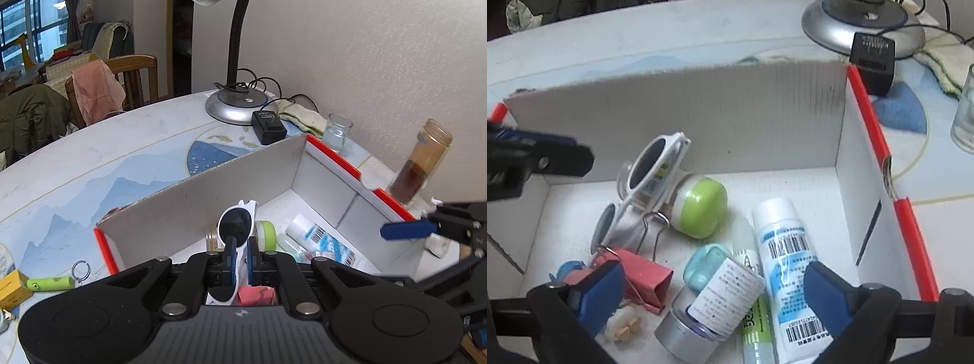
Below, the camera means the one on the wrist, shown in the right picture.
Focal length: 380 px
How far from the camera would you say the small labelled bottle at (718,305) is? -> 21.0 cm
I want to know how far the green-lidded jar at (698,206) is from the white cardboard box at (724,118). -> 7.4 cm
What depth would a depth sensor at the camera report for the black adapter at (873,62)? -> 36.6 cm
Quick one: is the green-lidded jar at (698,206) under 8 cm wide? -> yes
